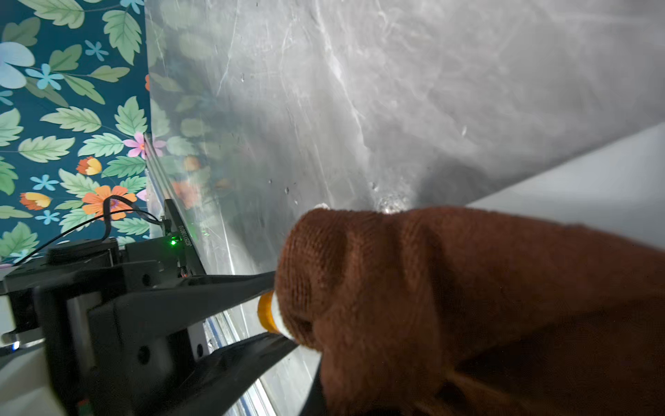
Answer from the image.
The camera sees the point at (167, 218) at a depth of 0.39 metres.
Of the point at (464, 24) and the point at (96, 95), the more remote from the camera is the point at (96, 95).
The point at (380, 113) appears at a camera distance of 0.10 metres.
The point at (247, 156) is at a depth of 0.18 metres.
